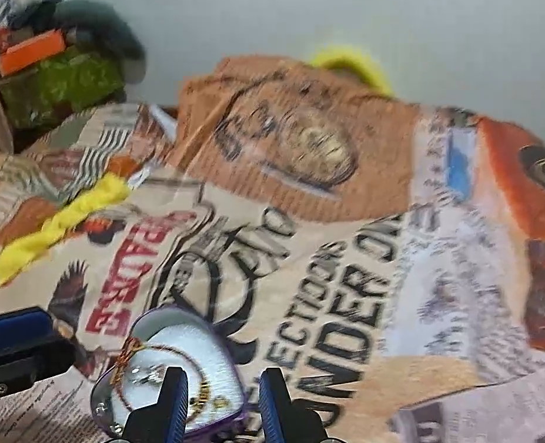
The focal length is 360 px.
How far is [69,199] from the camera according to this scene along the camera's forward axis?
76.4 cm

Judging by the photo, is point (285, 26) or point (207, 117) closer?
point (207, 117)

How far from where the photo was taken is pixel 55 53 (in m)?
1.166

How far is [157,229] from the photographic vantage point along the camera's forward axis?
345 millimetres

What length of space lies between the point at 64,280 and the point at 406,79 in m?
1.279

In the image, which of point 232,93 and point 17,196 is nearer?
point 232,93

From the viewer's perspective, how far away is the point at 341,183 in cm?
52.5

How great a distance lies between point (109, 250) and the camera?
12.39 inches

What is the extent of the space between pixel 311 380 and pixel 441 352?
95 mm

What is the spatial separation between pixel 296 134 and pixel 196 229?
0.762 feet

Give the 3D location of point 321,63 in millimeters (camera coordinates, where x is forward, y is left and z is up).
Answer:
(1286, -199, 602)

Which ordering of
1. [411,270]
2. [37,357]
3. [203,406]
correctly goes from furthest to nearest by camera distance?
[411,270] > [203,406] > [37,357]

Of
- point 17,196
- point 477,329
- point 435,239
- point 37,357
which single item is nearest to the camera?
point 37,357

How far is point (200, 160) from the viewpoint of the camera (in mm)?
510

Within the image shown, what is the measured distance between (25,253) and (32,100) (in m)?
1.261

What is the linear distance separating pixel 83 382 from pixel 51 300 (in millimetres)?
81

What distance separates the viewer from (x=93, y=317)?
272mm

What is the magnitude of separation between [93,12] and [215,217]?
1.318 metres

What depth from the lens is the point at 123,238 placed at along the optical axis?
0.327m

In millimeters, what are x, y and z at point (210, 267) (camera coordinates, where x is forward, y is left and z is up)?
(312, 54, -40)

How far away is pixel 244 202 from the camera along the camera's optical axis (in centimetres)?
48.3

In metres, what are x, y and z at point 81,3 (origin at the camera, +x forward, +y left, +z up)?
(1.177, 0.732, 0.971)
